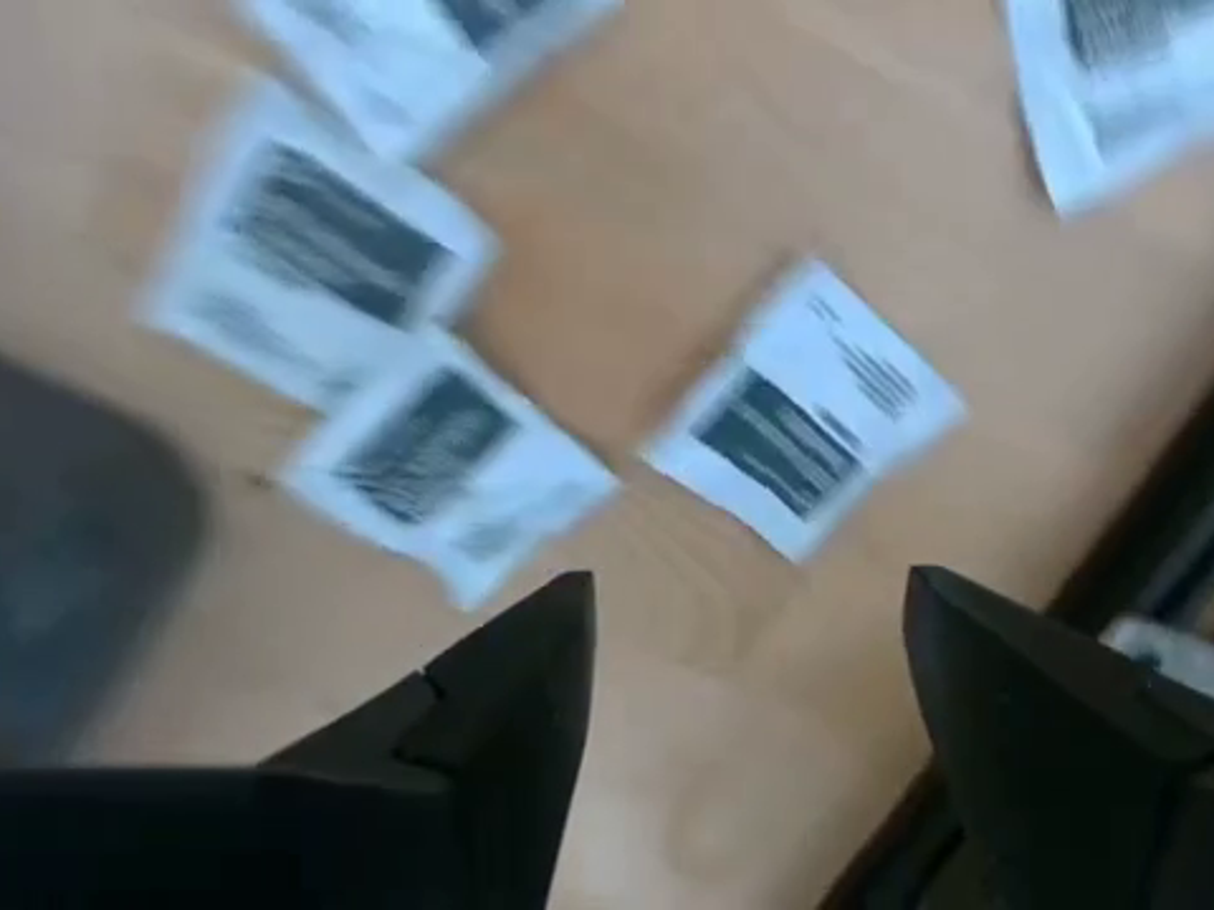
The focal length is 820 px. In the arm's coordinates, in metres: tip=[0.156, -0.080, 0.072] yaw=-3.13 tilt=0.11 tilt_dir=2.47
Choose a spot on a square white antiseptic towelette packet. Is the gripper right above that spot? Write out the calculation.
Square white antiseptic towelette packet: pixel (1146, 72)
Where the gripper would land: (687, 394)
Error right in the picture ≈ 0.092 m
Error up in the picture ≈ 0.065 m
Picture right, in the arm's axes = (cos(yaw), sin(yaw)) = (cos(-3.13), sin(-3.13)) = (-1.000, -0.012)
Picture up, in the arm's axes = (-sin(yaw), cos(yaw)) = (0.012, -1.000)
Move = error right * picture right + error up * picture up = 0.092 * (-1.000, -0.012) + 0.065 * (0.012, -1.000) = (-0.091, -0.066) m
New position = tip + move = (0.156, -0.080) + (-0.091, -0.066) = (0.065, -0.146) m
Length of the move = sqrt((-0.091)^2 + (-0.066)^2) = 0.112 m
Lined up (within 0.02 m)? 0.112 >= 0.02, so no
